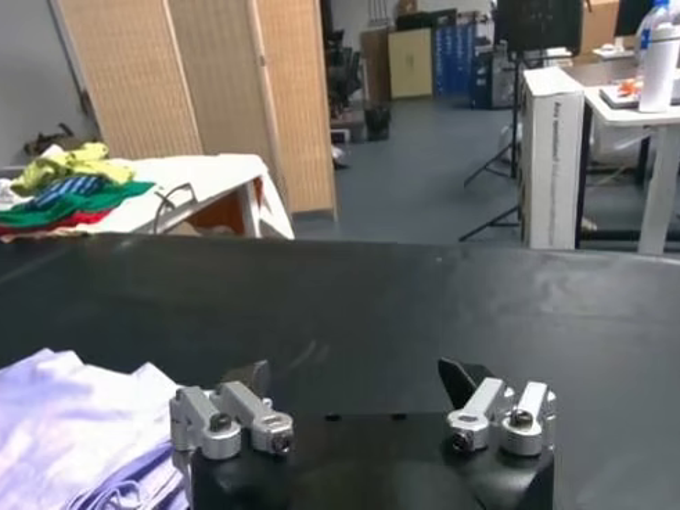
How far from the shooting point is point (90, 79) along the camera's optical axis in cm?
222.4

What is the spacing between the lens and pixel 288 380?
415mm

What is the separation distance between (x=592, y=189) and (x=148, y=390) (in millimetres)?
3109

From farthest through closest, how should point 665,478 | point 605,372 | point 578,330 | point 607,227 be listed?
point 607,227, point 578,330, point 605,372, point 665,478

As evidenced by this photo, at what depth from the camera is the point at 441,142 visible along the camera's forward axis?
4441 millimetres

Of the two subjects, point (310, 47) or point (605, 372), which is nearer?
point (605, 372)

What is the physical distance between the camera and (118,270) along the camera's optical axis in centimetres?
69.2

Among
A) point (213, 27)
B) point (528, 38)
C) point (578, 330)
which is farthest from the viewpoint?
point (213, 27)

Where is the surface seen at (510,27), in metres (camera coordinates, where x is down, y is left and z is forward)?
(-0.969, -0.725, 1.951)

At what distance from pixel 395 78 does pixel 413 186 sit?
4746 mm

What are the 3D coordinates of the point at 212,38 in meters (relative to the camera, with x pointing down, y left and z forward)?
(-1.037, 0.612, 2.179)

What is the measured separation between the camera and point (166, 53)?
226.9cm

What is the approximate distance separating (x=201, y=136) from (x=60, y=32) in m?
2.305

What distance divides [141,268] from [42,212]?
0.385 metres

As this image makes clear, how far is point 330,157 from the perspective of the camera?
108.26 inches

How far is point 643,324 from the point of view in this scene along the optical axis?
0.420 meters

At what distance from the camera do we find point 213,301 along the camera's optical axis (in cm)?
56.6

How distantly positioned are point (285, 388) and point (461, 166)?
11.506ft

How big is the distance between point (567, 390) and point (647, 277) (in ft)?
0.697

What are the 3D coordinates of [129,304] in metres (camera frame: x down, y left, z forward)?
(0.064, 0.275, 0.589)

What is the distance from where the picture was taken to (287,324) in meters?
0.499

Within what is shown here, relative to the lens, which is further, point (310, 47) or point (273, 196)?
point (310, 47)

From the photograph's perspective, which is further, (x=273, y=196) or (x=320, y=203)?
(x=320, y=203)
